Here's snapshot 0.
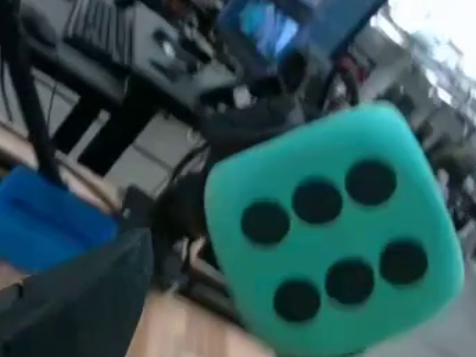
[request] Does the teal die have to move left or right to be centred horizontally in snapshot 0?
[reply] Left
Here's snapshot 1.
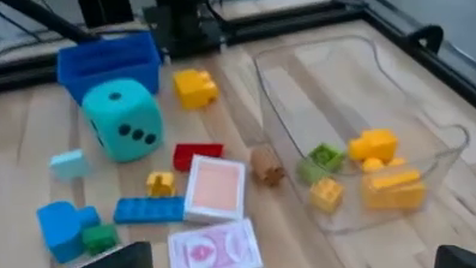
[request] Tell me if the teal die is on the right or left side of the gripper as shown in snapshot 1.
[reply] Left
